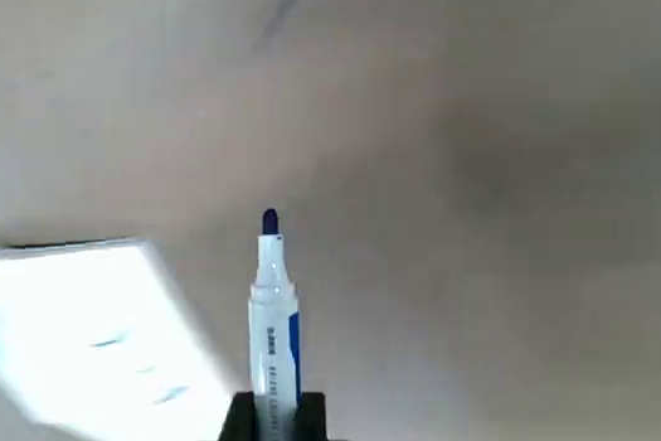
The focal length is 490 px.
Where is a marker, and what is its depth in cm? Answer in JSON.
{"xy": [272, 303], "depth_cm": 13.3}
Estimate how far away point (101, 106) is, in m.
0.21
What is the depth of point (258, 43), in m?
0.17
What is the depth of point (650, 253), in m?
0.16
